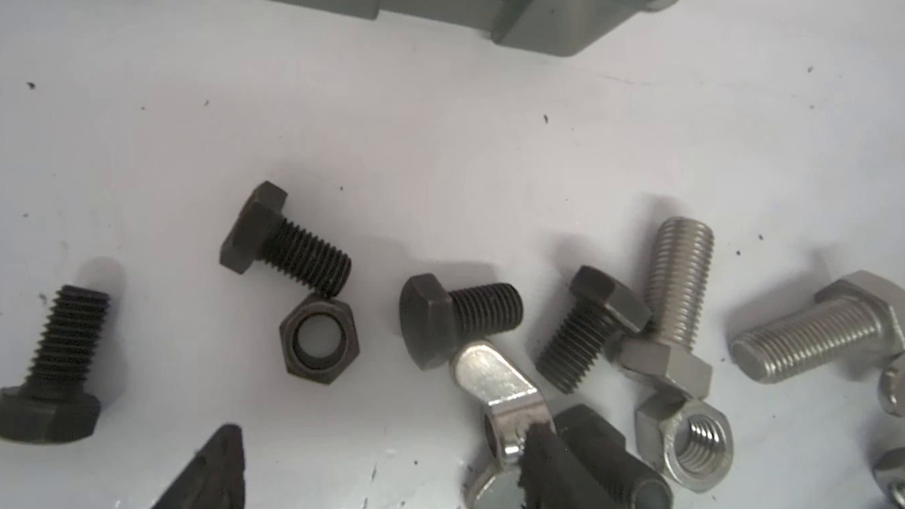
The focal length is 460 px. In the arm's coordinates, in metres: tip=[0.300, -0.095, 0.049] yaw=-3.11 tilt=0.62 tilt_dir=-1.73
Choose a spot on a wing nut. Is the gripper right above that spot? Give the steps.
Wing nut: at (498, 397)
Going straight down, the gripper lands at: (362, 398)
Offset right in the picture ~ 0.036 m
Offset up in the picture ~ 0.002 m
Picture right, in the arm's axes = (cos(yaw), sin(yaw)) = (cos(-3.11), sin(-3.11)) = (-1.000, -0.032)
Picture up, in the arm's axes = (-sin(yaw), cos(yaw)) = (0.032, -1.000)
Move = offset right * picture right + offset up * picture up = 0.036 * (-1.000, -0.032) + 0.002 * (0.032, -1.000) = (-0.036, -0.003) m
New position = tip + move = (0.300, -0.095) + (-0.036, -0.003) = (0.264, -0.098) m
Distance to move = sqrt((-0.036)**2 + (-0.003)**2) = 0.036 m
Lined up (within 0.02 m)? 0.036 >= 0.02, so no
